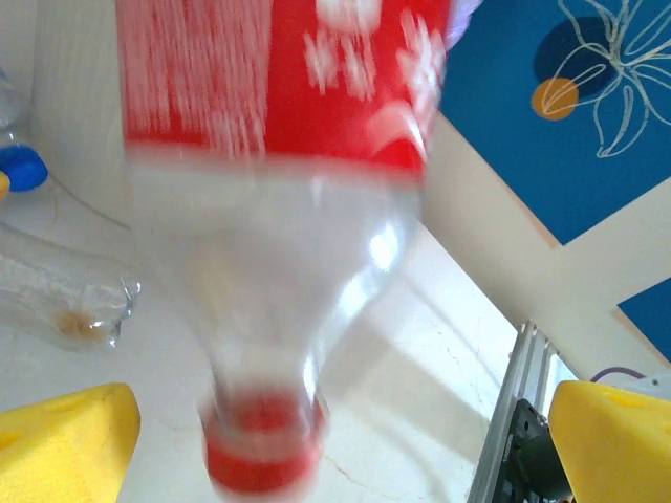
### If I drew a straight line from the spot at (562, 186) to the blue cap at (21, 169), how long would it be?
671 mm.

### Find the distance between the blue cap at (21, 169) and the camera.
278 mm.

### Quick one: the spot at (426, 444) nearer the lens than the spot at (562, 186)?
Yep.

